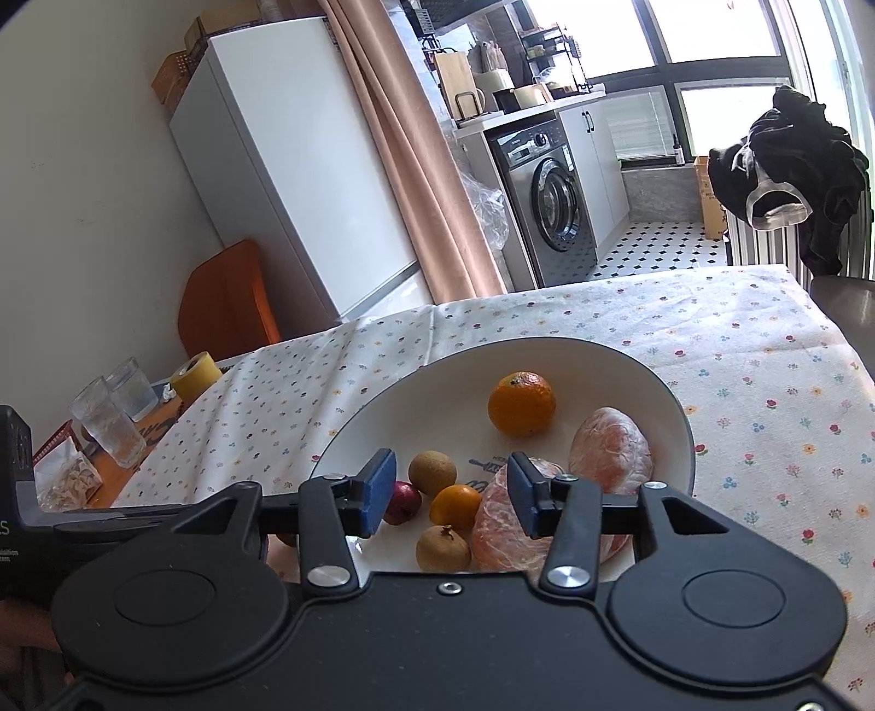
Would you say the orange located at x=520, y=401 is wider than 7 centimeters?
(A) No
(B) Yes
(A)
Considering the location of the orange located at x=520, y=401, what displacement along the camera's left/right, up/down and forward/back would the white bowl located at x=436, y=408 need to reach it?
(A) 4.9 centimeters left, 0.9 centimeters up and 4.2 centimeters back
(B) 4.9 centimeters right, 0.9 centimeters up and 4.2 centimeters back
(B)
